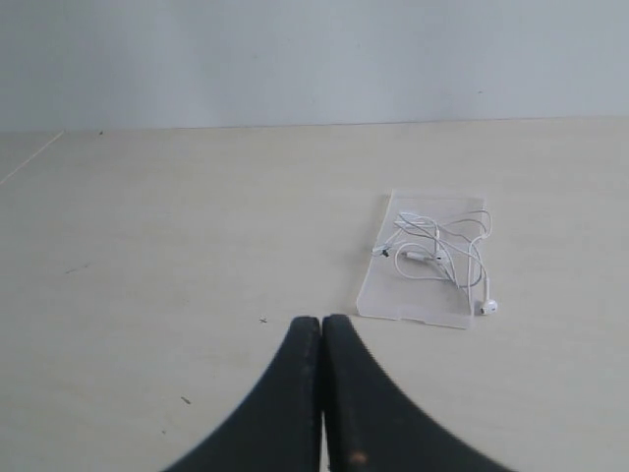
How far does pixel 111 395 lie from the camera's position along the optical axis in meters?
0.496

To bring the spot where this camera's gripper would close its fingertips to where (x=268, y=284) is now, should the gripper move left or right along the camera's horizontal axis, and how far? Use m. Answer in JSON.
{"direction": "left", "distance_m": 0.052}

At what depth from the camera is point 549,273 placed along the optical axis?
468 millimetres

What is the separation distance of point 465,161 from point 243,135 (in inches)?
14.95

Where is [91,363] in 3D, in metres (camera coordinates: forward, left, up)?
(0.535, 0.242, -0.161)

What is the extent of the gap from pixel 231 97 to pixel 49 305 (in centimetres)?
41.5

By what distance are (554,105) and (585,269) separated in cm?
26.4

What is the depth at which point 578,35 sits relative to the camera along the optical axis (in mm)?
561

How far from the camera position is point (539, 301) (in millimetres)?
448

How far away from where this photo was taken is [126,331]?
0.557 meters

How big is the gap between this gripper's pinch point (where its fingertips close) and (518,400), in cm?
33.2

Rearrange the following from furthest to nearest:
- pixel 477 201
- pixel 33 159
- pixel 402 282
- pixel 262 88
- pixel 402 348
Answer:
1. pixel 33 159
2. pixel 262 88
3. pixel 477 201
4. pixel 402 282
5. pixel 402 348

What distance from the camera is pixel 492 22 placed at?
0.582 metres

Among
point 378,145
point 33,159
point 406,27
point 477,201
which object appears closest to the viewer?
point 477,201

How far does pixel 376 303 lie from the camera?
19.36 inches

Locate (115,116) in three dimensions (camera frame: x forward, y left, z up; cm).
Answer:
(95.4, 38.6, 19.6)

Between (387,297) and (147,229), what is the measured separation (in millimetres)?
376

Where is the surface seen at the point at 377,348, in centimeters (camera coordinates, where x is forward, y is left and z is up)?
(45.4, -6.1, -12.3)

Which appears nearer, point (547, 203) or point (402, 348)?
point (402, 348)

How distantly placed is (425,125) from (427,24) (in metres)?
0.147

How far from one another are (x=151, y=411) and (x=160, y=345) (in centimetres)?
7.6

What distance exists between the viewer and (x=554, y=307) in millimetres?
440

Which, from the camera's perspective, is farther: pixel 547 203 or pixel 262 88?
pixel 262 88

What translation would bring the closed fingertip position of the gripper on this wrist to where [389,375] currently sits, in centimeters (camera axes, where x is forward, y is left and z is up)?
(31.2, -6.6, -10.7)

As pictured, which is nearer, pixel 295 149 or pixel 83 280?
pixel 83 280

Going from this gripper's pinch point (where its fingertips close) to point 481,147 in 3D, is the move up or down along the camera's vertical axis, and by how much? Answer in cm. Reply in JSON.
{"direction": "up", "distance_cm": 12.3}

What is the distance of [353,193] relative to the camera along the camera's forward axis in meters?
0.636
